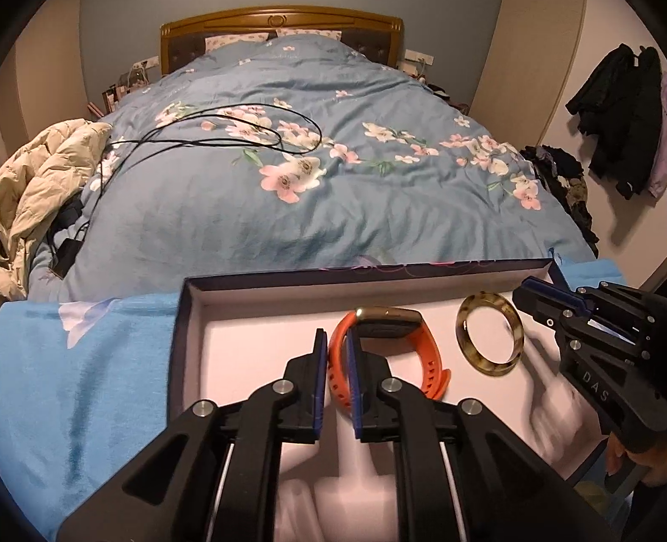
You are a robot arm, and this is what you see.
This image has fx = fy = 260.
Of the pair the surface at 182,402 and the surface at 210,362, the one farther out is the surface at 210,362.
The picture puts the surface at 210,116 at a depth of 0.423 meters.
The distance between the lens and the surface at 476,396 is 0.137 meters.
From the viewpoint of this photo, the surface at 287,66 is 0.858 meters away.
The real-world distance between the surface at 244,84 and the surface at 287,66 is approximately 0.418 meters.
